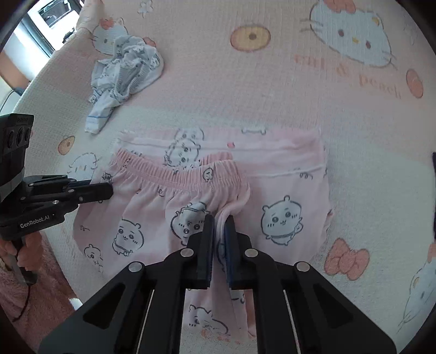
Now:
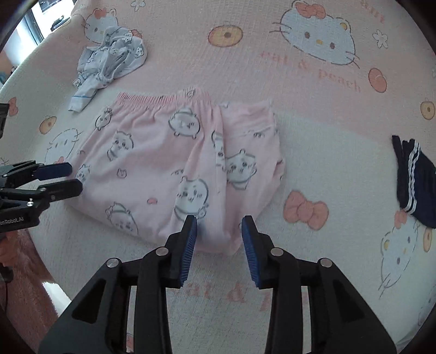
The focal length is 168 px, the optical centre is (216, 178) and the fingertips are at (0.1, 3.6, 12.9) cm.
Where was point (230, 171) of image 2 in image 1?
[271, 224]
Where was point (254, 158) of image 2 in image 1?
[300, 207]
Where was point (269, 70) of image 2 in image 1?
[307, 78]
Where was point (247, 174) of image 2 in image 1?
[291, 227]
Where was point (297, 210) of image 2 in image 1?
[339, 261]
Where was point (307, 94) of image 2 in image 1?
[351, 108]
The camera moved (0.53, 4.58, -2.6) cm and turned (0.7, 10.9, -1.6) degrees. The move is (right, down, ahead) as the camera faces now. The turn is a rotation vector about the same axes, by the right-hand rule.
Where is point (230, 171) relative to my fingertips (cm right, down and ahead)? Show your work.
In image 1: (271, 224)
Lens distortion: small
Corrected for the turn = (271, 224) rotated by (-0.7, -10.9, 1.6) degrees = (236, 225)
Parallax in y = 225 - 171 = 54 px
Pixels from centre = 225 - 178 = 47 px
Depth = (focal length · move down - pixels from centre · move ahead) / parallax = (168 · 4.58 - 47 · (-2.6)) / 54 = (769.44 - (-122.2)) / 54 = 891.64 / 54 = 16.5 cm
Right of the camera = (x - centre x) · depth / focal length = (230 - 216) · 16.5 / 168 = 1.4 cm
Down from the camera = (y - centre y) · depth / focal length = (171 - 178) · 16.5 / 168 = -0.7 cm
Offset = (right, down, depth) - fingertips = (1.4, -0.7, 16.5) - (0.1, 3.6, 12.9) = (1.3, -4.3, 3.6) cm
If I closed now, would that point be between the fingertips? no
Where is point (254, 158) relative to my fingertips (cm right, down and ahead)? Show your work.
In image 1: (300, 207)
Lens distortion: large, but it mostly cancels out here
Corrected for the turn = (300, 207) rotated by (-0.7, -10.9, 1.6) degrees = (262, 209)
Parallax in y = 209 - 158 = 51 px
Pixels from centre = 209 - 178 = 31 px
Depth = (focal length · move down - pixels from centre · move ahead) / parallax = (168 · 4.58 - 31 · (-2.6)) / 51 = (769.44 - (-80.6)) / 51 = 850.04 / 51 = 16.7 cm
Right of the camera ≈ 3.9 cm
Down from the camera ≈ -2.1 cm
Offset = (right, down, depth) - fingertips = (3.9, -2.1, 16.7) - (0.1, 3.6, 12.9) = (3.8, -5.7, 3.8) cm
If I closed now, would that point be between the fingertips? no
